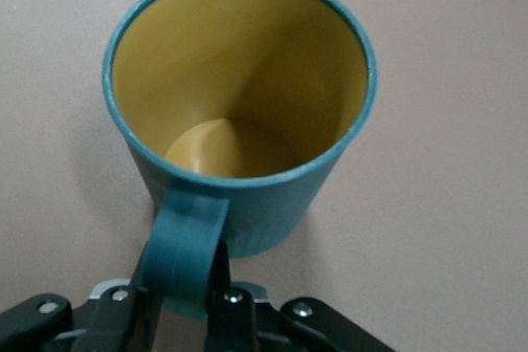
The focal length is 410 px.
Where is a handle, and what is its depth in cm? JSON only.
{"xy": [183, 240], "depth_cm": 11.3}
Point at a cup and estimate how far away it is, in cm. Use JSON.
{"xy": [240, 70], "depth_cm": 18.3}
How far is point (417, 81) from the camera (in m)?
0.240
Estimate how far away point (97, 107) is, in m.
0.226
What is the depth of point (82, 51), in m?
0.246
